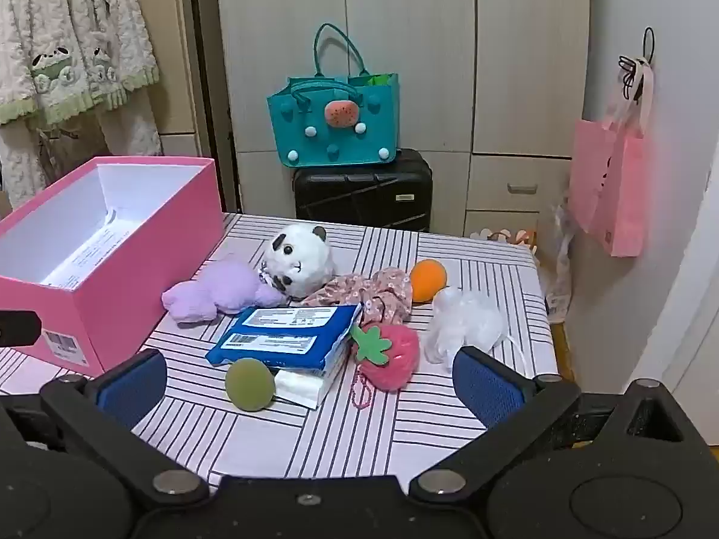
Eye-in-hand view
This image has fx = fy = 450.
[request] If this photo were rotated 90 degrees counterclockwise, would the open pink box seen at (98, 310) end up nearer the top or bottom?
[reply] Bottom
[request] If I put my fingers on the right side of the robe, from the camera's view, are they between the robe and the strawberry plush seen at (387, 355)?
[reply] Yes
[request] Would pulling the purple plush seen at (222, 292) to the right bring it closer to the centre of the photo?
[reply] Yes
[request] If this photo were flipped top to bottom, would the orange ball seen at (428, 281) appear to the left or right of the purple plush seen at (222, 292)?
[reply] Right
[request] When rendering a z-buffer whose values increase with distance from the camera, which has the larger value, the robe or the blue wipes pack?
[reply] The robe
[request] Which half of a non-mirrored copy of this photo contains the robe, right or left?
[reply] Left
